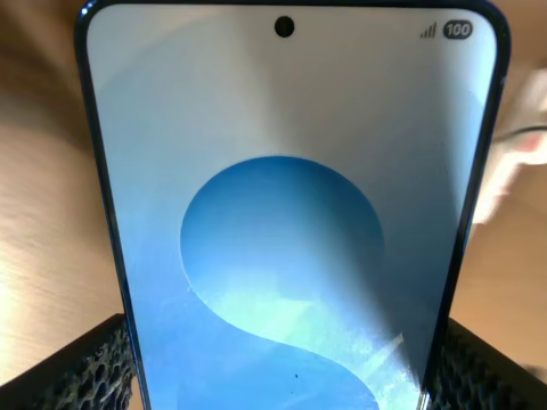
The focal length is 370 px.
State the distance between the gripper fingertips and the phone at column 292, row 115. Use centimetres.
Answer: 5.7 centimeters
